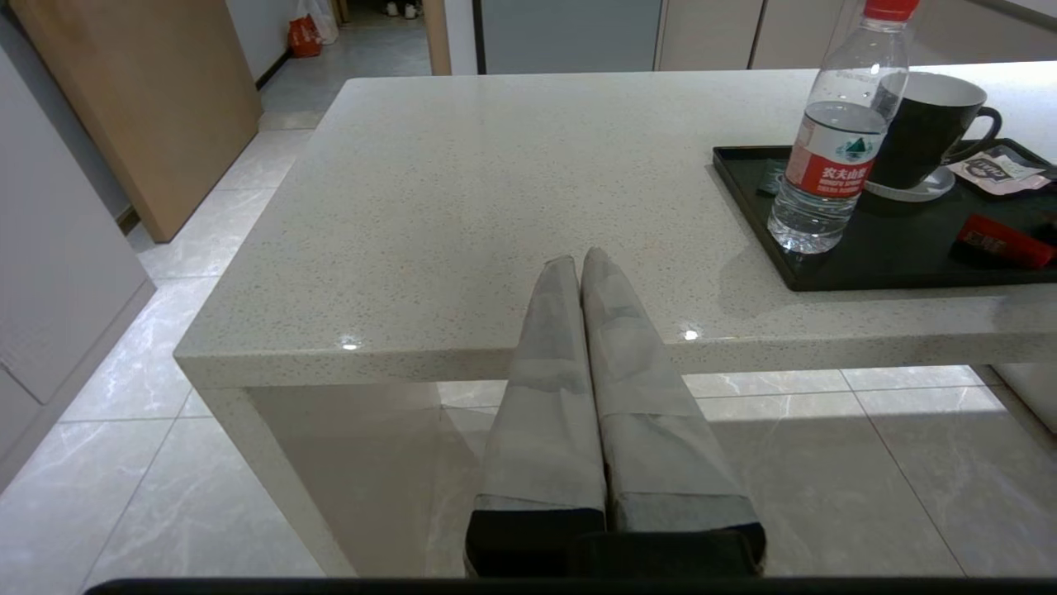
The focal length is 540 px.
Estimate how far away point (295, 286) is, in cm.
47.5
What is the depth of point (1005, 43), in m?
1.41
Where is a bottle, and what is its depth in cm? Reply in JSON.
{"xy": [860, 81], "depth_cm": 40.9}
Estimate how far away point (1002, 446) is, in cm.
138.1
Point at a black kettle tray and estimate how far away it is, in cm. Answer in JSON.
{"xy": [897, 250], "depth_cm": 51.2}
